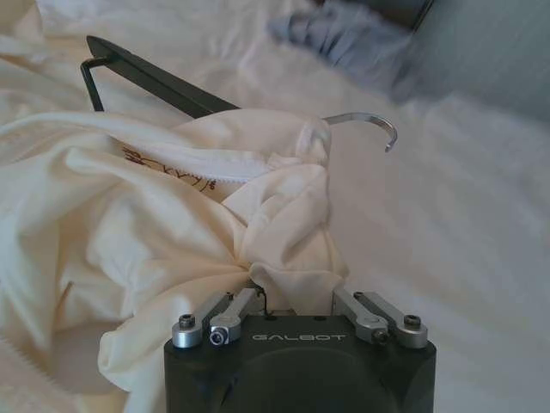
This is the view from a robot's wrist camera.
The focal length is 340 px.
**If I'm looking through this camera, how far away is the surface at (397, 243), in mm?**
427 mm

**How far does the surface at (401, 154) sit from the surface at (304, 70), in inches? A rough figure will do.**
12 in

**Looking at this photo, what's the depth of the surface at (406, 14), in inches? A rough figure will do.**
93 in

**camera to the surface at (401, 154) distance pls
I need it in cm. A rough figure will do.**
62 cm

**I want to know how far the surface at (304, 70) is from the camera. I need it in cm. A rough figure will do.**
75 cm

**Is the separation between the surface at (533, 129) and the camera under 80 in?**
yes

